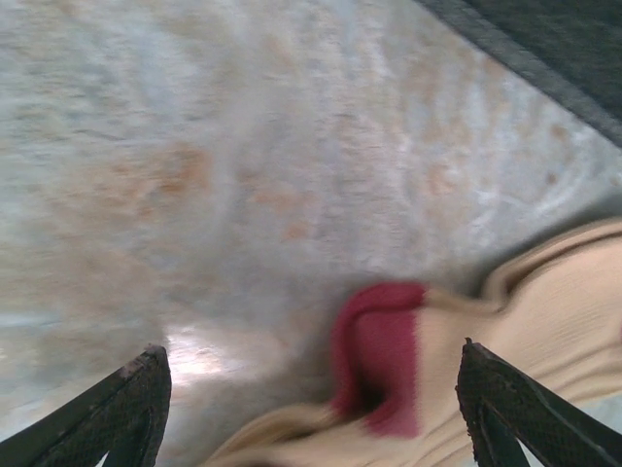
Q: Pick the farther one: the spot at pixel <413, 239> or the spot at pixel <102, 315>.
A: spot at pixel <413, 239>
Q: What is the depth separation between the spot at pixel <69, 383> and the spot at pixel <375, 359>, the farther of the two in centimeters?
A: 2.7
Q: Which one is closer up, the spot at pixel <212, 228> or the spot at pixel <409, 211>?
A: spot at pixel <212, 228>
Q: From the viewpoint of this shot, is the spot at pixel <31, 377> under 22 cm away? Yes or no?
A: yes
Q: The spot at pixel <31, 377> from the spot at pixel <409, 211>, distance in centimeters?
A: 11.3
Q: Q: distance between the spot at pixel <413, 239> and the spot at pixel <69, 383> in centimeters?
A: 10.7
